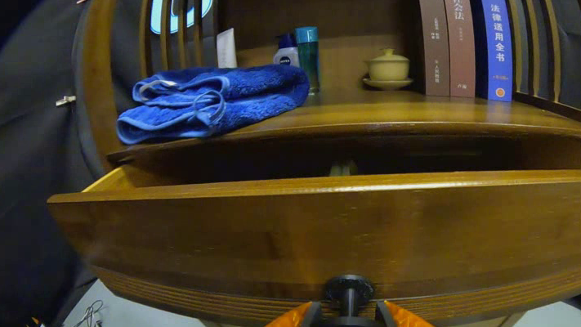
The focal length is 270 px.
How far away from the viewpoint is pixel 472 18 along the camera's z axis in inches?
10.38

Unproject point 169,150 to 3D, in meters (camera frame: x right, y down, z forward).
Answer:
(-0.111, -0.017, 0.227)

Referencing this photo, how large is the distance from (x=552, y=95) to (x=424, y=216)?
302 mm

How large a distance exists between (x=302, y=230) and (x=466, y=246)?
8.1 cm

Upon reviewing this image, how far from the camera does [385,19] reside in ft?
1.395

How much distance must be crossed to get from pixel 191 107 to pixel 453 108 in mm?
243

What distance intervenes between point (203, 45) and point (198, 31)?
35mm

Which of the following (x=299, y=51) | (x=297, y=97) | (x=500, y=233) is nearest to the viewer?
(x=500, y=233)

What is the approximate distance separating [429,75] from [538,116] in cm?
16.5

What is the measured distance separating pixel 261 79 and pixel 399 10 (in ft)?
1.208

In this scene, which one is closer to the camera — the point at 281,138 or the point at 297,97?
the point at 281,138

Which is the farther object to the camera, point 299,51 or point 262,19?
point 262,19

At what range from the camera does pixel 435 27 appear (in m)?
0.283

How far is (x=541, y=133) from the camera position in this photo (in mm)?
146

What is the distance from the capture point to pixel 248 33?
0.499 m

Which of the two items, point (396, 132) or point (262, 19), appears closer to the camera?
point (396, 132)

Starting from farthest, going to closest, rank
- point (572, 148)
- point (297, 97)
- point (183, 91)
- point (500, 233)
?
point (297, 97), point (183, 91), point (572, 148), point (500, 233)

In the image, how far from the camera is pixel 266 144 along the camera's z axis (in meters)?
0.211

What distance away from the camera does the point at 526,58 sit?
0.241 metres

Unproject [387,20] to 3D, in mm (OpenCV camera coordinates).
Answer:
(163, -326, 425)

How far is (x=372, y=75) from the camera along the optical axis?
0.405 meters

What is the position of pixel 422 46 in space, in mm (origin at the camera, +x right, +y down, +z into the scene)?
(171, -199, 313)

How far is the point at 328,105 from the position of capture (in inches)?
11.74
